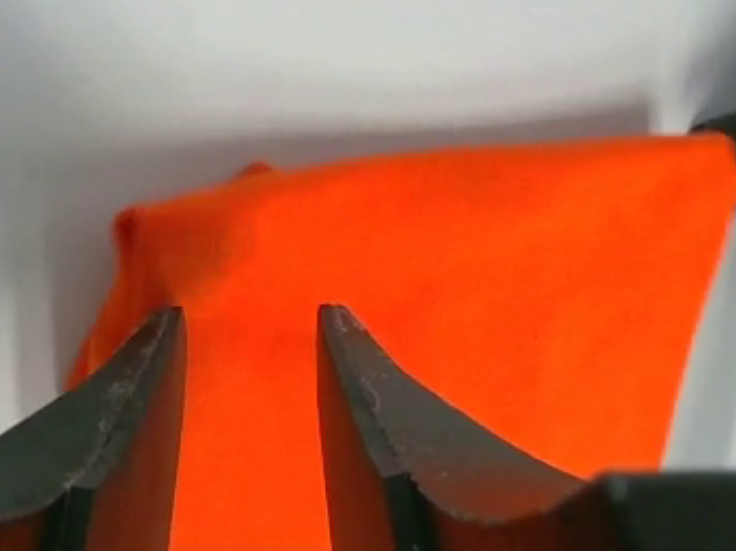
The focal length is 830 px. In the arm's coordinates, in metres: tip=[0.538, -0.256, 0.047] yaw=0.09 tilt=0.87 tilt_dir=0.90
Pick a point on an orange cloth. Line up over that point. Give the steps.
Orange cloth: pixel (462, 264)
Where the gripper would land: (167, 275)
Error right in the image: about 0.089 m
Error up in the image: about -0.017 m
Image right, in the arm's axes = (cos(yaw), sin(yaw)) = (cos(0.09), sin(0.09)) = (0.996, 0.090)
Image up, in the arm's axes = (-sin(yaw), cos(yaw)) = (-0.090, 0.996)
Move = error right * image right + error up * image up = 0.089 * (0.996, 0.090) + (-0.017) * (-0.090, 0.996) = (0.090, -0.009) m
New position = tip + move = (0.538, -0.256) + (0.090, -0.009) = (0.628, -0.265) m
Distance to move = sqrt(0.090^2 + (-0.009)^2) = 0.090 m
Already lined up (within 0.02 m)? 0.090 >= 0.02, so no
